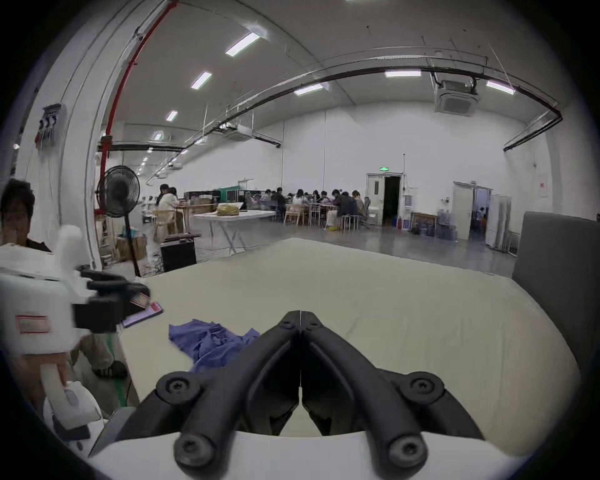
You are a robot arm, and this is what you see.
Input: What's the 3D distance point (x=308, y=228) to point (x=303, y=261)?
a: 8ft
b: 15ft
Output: b
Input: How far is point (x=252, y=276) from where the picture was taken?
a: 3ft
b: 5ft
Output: a
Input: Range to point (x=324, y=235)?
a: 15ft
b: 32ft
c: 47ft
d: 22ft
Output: a
